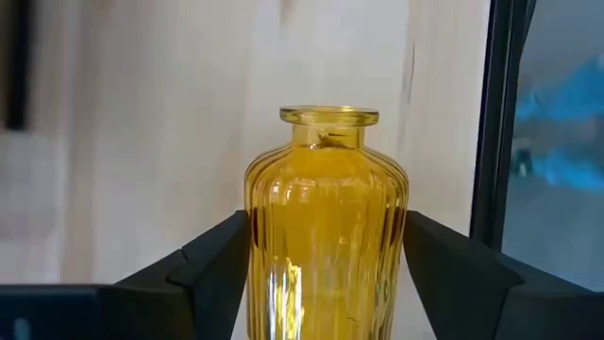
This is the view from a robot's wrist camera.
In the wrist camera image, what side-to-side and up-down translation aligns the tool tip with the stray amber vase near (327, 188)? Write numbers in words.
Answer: left by zero centimetres and up by two centimetres
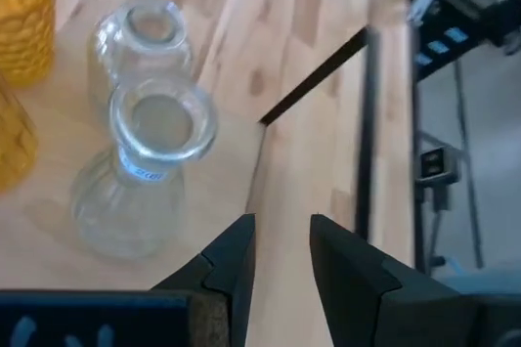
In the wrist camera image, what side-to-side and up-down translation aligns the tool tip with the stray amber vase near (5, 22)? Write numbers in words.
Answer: left by fourteen centimetres and up by seven centimetres
